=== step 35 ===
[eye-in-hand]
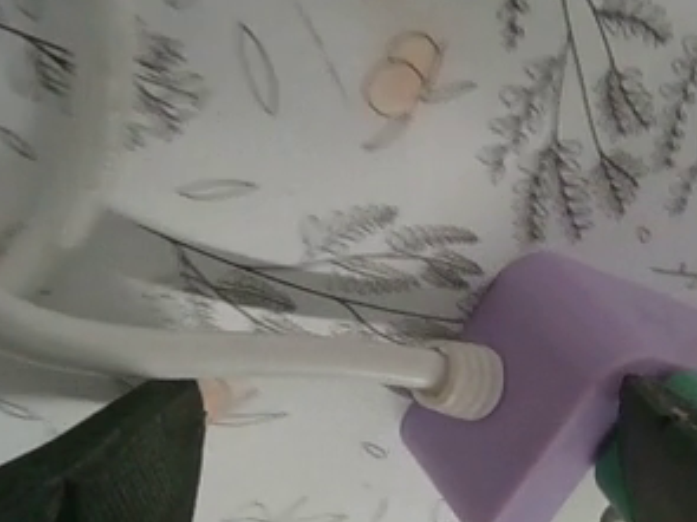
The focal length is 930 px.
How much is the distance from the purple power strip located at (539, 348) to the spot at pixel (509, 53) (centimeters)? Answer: About 5 cm.
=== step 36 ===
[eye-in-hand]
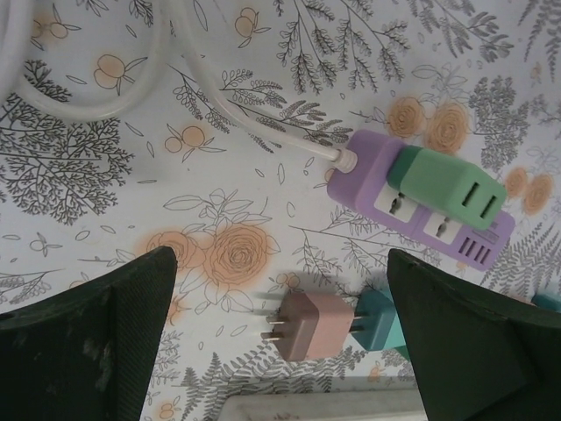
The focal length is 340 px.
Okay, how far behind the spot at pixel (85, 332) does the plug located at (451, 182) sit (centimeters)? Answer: About 8 cm.
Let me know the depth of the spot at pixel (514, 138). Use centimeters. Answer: About 28 cm.
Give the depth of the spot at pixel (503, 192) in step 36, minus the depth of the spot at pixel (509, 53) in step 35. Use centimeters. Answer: 3 cm.
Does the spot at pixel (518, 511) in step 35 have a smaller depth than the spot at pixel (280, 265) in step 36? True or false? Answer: True.
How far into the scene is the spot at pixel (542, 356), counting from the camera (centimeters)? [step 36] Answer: About 6 cm.
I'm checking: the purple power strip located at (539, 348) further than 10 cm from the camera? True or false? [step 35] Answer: True.
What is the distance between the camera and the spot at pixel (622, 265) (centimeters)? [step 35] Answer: About 18 cm.
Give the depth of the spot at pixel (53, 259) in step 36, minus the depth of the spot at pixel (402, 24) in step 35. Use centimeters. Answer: 4 cm.
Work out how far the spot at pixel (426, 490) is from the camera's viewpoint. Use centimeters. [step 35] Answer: About 20 cm.
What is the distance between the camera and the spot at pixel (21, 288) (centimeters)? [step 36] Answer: About 17 cm.
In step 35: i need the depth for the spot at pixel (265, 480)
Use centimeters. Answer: About 17 cm.
